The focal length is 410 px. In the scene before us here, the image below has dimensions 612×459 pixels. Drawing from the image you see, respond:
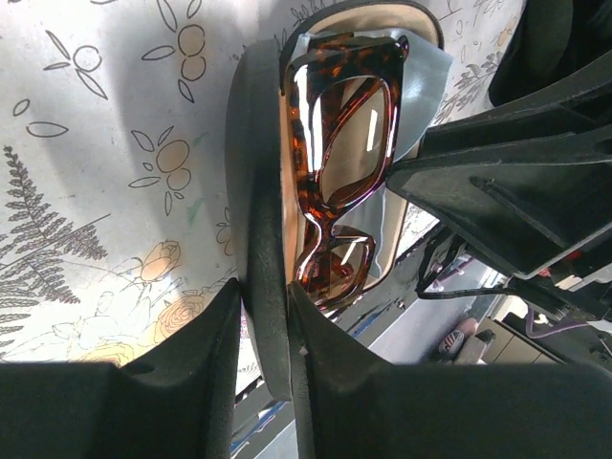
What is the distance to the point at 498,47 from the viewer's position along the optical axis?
0.295 meters

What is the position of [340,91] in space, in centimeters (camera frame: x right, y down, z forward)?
(1.1, -4.6, 13.8)

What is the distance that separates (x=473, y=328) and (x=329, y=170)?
89.6cm

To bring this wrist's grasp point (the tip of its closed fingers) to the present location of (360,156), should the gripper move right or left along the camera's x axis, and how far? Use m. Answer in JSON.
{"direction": "right", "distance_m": 0.036}

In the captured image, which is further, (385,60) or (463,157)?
(463,157)

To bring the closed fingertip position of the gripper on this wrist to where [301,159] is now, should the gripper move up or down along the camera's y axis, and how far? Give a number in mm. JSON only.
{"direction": "up", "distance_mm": 45}

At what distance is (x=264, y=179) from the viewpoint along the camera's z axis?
0.108m

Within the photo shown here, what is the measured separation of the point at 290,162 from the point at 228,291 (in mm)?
49

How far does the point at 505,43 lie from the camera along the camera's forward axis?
0.986ft

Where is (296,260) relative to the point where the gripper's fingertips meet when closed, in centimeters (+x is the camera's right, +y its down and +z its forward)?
(1.1, -0.8, 2.2)

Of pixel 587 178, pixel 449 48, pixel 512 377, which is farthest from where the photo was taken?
pixel 449 48

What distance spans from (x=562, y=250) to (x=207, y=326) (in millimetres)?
156

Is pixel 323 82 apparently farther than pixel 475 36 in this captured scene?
No

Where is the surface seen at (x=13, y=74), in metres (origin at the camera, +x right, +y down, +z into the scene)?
(-0.067, -0.036, 0.089)

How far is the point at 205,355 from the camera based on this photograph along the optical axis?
0.261 ft

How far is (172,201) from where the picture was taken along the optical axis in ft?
0.475

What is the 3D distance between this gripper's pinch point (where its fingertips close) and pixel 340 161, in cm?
5.4

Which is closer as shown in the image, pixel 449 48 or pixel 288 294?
pixel 288 294

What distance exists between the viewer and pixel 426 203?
191 mm

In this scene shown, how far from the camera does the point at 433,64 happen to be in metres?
0.154

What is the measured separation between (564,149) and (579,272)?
5.8 cm

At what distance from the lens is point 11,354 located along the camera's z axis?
0.125 metres

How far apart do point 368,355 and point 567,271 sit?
145 millimetres

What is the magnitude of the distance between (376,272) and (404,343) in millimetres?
444

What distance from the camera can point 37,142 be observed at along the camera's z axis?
0.100 metres

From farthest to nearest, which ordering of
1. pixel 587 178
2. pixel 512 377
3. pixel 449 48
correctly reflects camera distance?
pixel 449 48
pixel 587 178
pixel 512 377

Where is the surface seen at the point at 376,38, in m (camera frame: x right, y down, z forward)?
(0.023, -0.062, 0.137)
